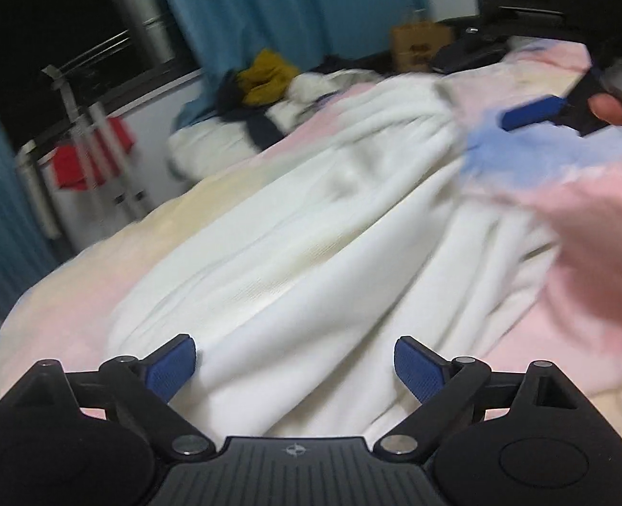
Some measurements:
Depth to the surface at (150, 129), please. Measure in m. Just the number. 1.50
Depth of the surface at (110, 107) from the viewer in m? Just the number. 1.44
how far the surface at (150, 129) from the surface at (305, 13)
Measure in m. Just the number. 0.95
